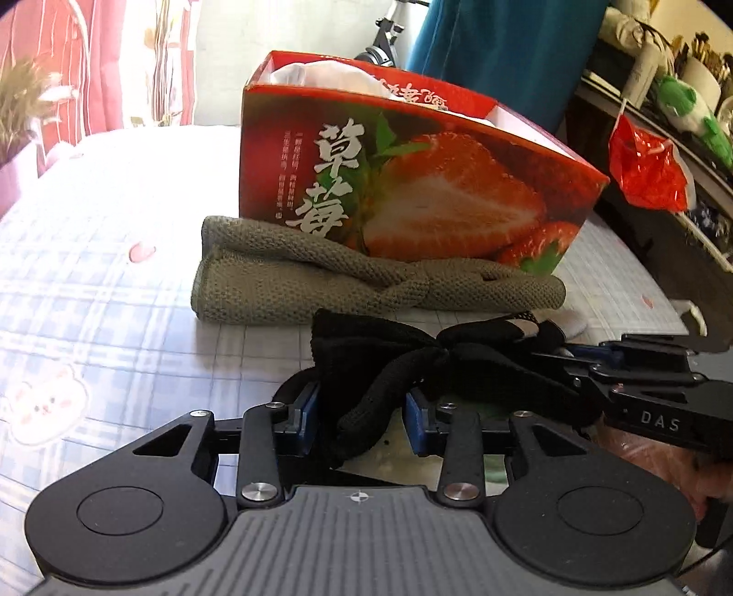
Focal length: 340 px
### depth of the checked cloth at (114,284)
20.2 cm

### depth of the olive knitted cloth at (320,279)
21.8 cm

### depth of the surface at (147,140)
36.7 cm

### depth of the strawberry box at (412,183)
22.0 cm

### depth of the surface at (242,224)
19.8 cm

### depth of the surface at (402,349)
15.4 cm

